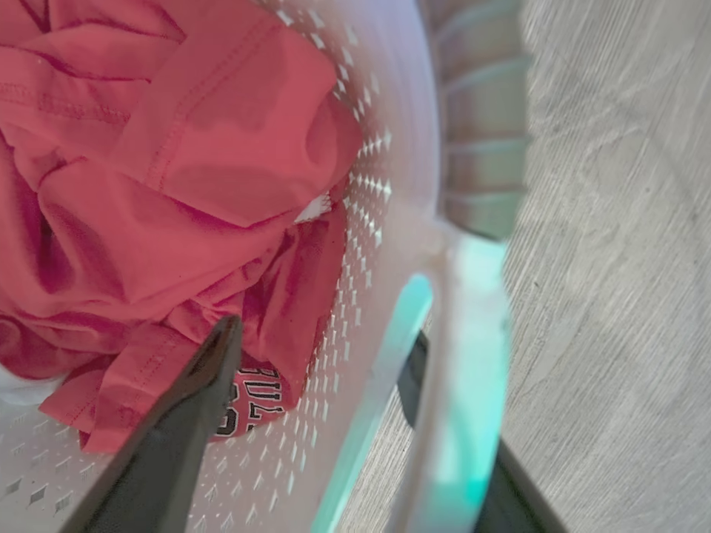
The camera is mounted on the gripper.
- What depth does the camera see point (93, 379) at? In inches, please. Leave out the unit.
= 6.6
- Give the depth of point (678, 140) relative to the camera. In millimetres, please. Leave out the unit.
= 208
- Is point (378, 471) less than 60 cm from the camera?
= Yes
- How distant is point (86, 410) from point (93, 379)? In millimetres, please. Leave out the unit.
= 15
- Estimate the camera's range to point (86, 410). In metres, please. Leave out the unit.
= 0.163
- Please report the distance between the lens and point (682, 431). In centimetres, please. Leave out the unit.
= 25.3
